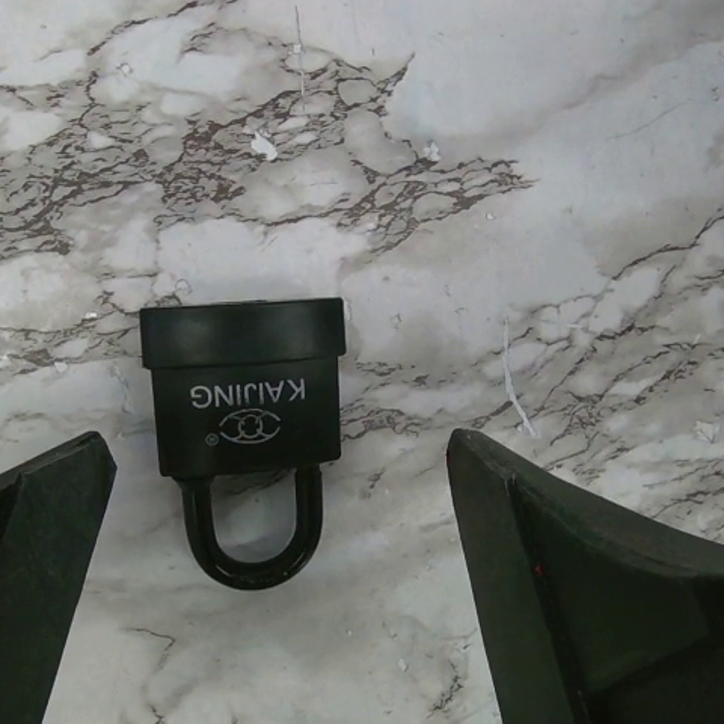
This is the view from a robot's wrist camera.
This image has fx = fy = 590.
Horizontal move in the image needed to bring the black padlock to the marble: right.
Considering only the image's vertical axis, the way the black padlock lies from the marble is down.
